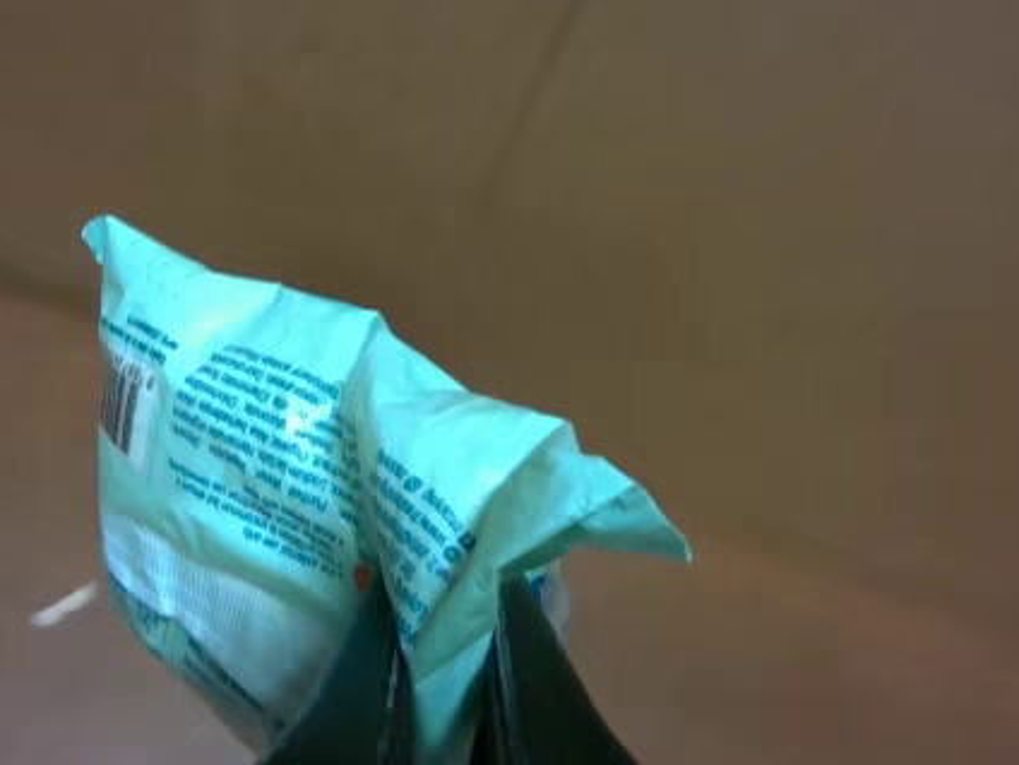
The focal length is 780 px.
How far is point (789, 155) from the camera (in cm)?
33.4
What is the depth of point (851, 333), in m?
0.405
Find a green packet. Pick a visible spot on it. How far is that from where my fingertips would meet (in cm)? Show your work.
Where the fingertips would meet: at (445, 614), depth ≈ 9.5 cm
Green packet: at (313, 472), depth ≈ 10.1 cm
Ahead = object depth - fingertip depth = 10.1 - 9.5 = 0.6 cm
Right of the fingertips ≈ -1.7 cm
Down from the fingertips ≈ -1.6 cm
Total distance = √(ahead² + right² + down²) = √(0.6² + (-1.7)² + (-1.6)²) = 2.4 cm
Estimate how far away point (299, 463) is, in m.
0.102
